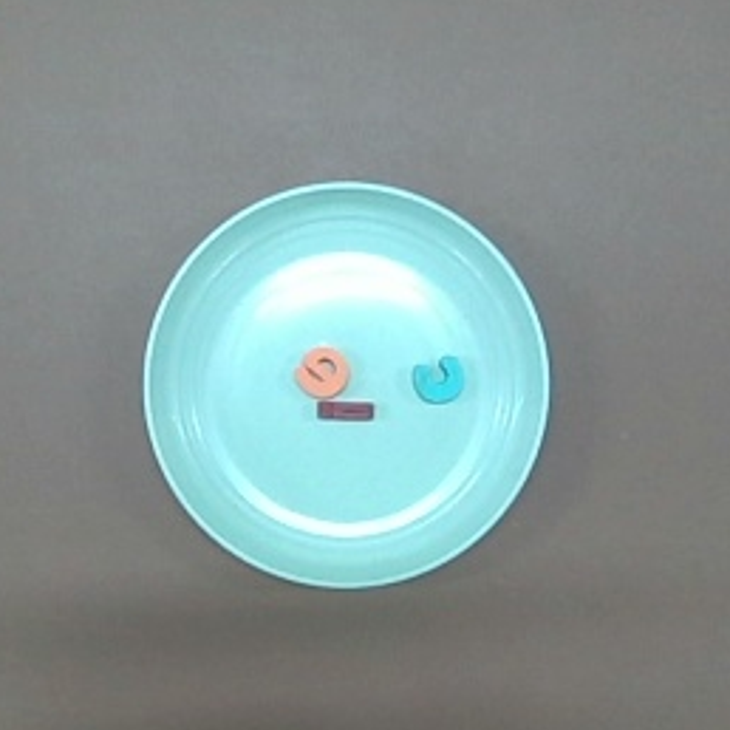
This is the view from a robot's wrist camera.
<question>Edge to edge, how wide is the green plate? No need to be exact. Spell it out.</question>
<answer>One hundred ninety-six millimetres.</answer>
